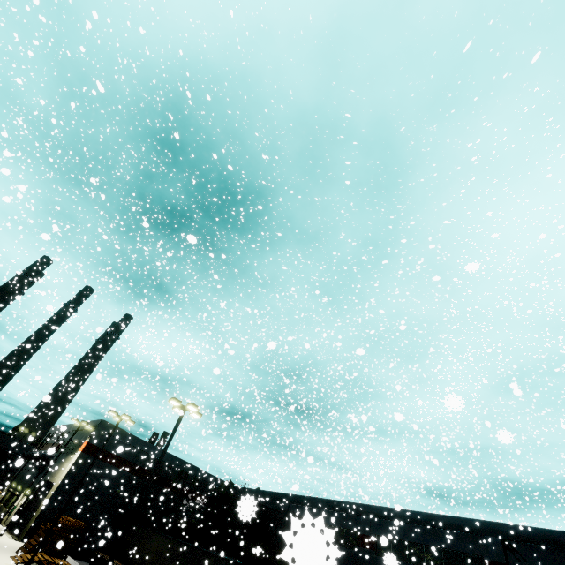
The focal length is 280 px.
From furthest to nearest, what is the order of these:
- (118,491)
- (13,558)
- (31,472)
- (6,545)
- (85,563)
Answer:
1. (31,472)
2. (118,491)
3. (85,563)
4. (6,545)
5. (13,558)

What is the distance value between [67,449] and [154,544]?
62.7ft

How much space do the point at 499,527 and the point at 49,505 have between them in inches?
1586

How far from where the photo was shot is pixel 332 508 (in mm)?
31312

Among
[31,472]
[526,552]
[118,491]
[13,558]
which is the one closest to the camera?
[13,558]

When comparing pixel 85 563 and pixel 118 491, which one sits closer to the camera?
pixel 85 563

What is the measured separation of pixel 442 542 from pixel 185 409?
2482 cm

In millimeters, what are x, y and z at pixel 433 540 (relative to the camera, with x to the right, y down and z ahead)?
(13089, 22323, 24422)

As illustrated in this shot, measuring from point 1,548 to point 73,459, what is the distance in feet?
30.9

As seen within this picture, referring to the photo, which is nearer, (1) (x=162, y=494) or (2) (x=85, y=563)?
(2) (x=85, y=563)

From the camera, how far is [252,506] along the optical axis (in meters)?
2.44

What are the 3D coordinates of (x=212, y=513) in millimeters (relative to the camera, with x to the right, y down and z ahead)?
(-6933, 22805, 27906)

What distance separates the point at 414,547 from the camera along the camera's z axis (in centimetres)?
2503

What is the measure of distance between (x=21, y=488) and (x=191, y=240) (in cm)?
5310

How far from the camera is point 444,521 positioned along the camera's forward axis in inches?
971

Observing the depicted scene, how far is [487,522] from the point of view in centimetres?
2294

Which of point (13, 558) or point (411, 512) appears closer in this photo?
point (13, 558)

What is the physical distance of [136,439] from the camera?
3481 cm

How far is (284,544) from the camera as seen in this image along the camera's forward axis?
23984 mm

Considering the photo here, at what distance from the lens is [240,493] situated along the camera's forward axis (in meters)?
40.7

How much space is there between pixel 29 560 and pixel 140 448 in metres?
16.4

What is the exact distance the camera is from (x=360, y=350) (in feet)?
19.5

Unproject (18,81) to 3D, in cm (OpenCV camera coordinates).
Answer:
(-886, -675, 950)
